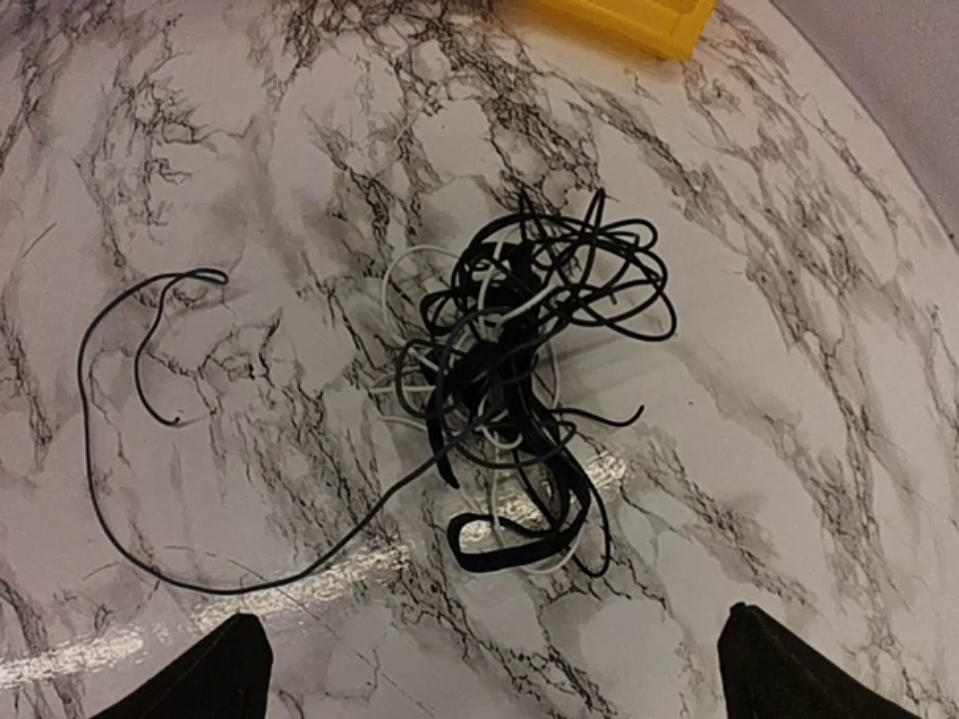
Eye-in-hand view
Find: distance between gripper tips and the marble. 20.9 cm
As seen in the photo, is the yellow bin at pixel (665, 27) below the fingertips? no
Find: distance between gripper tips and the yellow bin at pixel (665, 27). 33.1 cm
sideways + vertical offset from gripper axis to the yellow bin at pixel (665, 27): 10.4 cm to the right, 15.7 cm up
